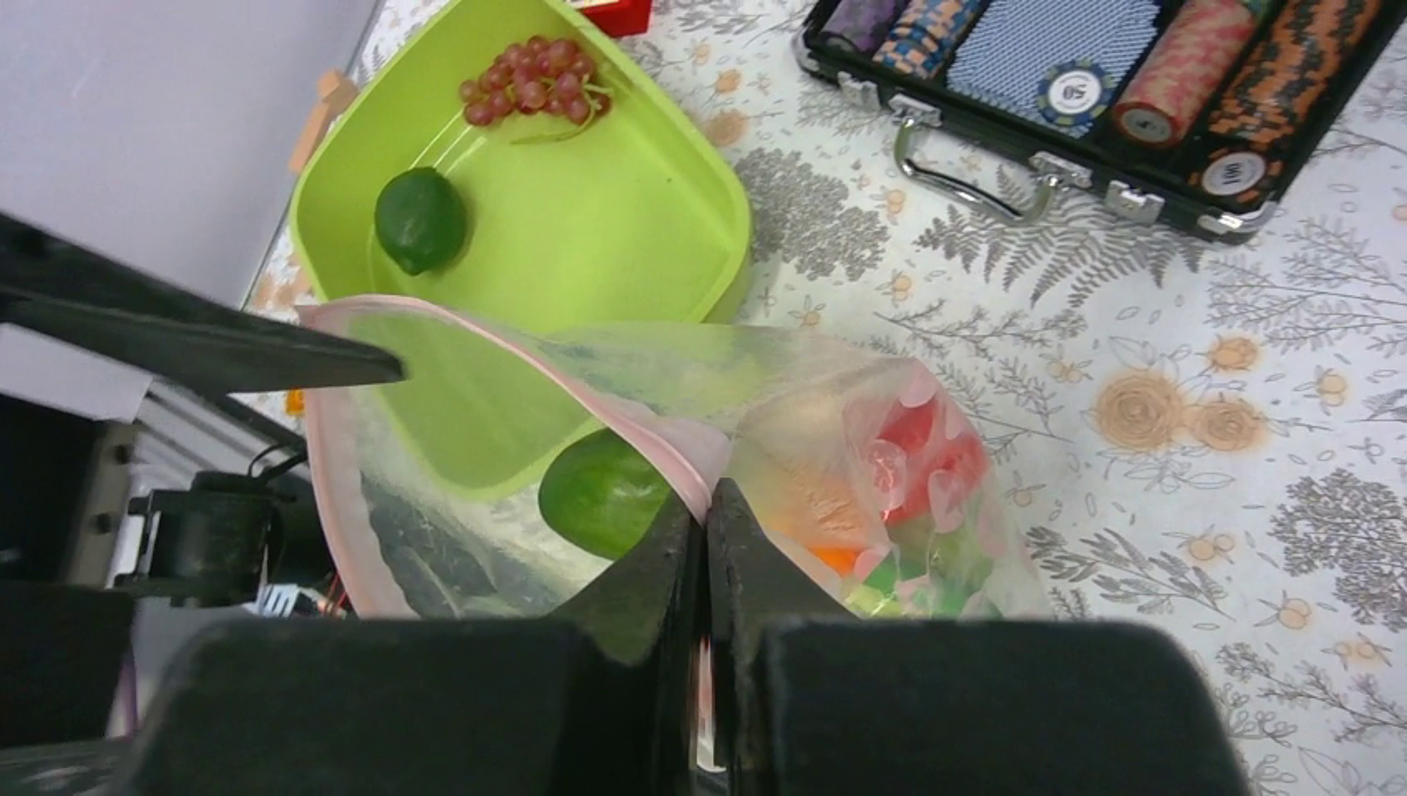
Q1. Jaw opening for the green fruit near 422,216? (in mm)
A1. around 70 millimetres

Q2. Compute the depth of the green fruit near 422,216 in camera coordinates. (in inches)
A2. around 21.6 inches

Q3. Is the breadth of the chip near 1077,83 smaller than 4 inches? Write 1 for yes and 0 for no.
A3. 1

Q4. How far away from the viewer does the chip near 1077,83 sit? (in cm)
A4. around 41.1 centimetres

